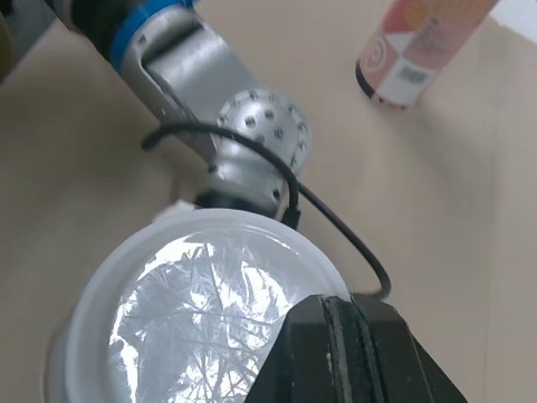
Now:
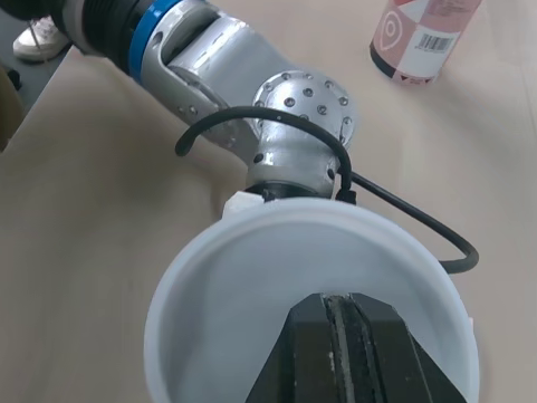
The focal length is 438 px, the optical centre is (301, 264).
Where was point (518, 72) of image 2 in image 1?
[492, 112]
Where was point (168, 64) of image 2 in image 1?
[146, 65]
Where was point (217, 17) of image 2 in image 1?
[200, 27]
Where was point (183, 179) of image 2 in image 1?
[150, 166]
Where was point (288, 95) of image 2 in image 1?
[250, 114]
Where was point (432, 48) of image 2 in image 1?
[411, 80]
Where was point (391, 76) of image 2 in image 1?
[370, 96]
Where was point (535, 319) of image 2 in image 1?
[447, 348]
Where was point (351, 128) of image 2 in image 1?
[304, 153]
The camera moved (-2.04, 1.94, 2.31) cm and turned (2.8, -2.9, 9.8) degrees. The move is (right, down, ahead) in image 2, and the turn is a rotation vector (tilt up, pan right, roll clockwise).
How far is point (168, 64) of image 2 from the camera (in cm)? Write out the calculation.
Match in image 1: (146, 65)
Lens distortion: small
With the camera's turn undone = (146, 65) rotated by (-2.8, 2.9, -9.8) degrees = (145, 120)
Shift in y = 120 − 64 = 56 px
Pixels from centre = 120 − 264 = -144 px
Depth = (focal length × move down − pixels from centre × move ahead) ÷ shift = (438 × 1.94 − (-144) × 2.31) ÷ 56 = (849.72 − (-332.64)) ÷ 56 = 1182.36 ÷ 56 = 21.1 cm
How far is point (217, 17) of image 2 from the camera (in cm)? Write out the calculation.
Match in image 1: (200, 27)
Lens distortion: small
With the camera's turn undone = (200, 27) rotated by (-2.8, 2.9, -9.8) degrees = (190, 74)
Shift in y = 74 − 17 = 57 px
Pixels from centre = 74 − 264 = -190 px
Depth = (focal length × move down − pixels from centre × move ahead) ÷ shift = (438 × 1.94 − (-190) × 2.31) ÷ 57 = (849.72 − (-438.9)) ÷ 57 = 1288.62 ÷ 57 = 22.6 cm
